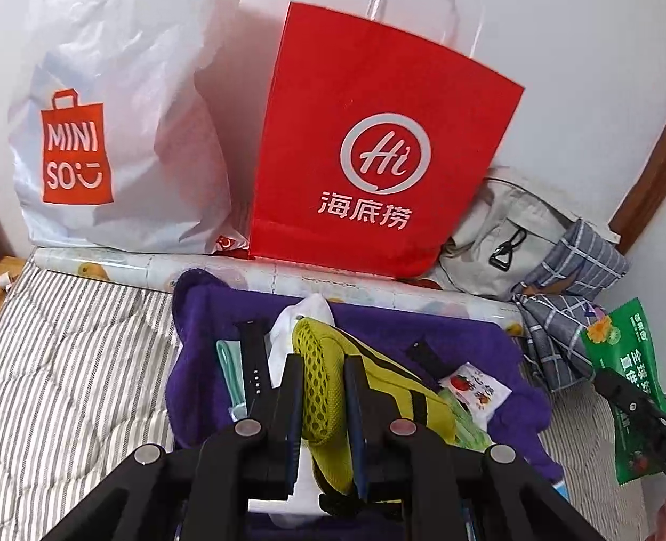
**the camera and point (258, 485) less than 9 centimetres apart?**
Yes.

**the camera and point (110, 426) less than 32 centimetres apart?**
Yes.

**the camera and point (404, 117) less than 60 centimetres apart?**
Yes.

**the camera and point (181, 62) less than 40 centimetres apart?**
Yes.

